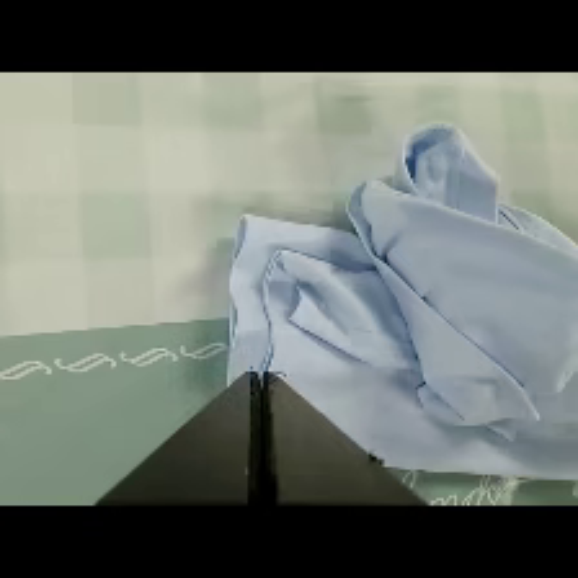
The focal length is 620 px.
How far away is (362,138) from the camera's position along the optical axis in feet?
1.367

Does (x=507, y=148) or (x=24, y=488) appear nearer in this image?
(x=24, y=488)

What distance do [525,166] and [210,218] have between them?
0.823 feet

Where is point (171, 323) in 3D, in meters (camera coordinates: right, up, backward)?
(-0.056, -0.014, -0.358)

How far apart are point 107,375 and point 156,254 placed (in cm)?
7.4

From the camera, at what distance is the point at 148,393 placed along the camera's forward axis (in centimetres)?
34.8

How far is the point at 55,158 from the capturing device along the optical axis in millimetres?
343

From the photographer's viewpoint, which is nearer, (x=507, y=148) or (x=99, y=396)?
(x=99, y=396)

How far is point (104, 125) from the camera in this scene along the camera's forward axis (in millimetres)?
355

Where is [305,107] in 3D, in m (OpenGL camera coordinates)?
(0.024, 0.125, -0.404)

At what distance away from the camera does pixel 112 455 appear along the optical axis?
338 mm

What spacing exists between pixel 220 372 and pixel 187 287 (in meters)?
0.054

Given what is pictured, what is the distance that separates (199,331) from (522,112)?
0.303 m

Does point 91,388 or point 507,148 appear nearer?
point 91,388

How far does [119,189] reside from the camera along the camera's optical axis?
354 millimetres

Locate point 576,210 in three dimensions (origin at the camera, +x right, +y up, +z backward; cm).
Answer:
(23.8, 6.9, -47.9)

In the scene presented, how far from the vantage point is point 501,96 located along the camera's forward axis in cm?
46.4

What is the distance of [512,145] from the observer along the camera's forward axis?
0.463 metres

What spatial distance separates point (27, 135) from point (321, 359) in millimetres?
209

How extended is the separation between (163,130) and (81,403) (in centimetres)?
16.5

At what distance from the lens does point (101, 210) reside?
35.0 centimetres
